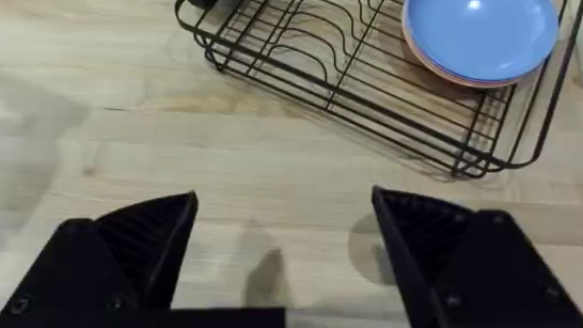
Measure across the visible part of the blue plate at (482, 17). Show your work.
True size ~ 16.8 cm
Opposite edges: (409, 28), (557, 28)
Size in pixels = 557 - 409 = 148 px
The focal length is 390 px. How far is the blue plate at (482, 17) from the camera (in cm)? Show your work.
Depth = focal length * true size / size in pixels = 390 * 16.8 / 148 = 44.3 cm
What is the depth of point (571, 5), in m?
0.524
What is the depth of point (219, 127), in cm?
48.0
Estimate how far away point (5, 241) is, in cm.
43.6
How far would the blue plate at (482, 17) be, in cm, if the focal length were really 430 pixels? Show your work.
Depth = focal length * true size / size in pixels = 430 * 16.8 / 148 = 48.8 cm
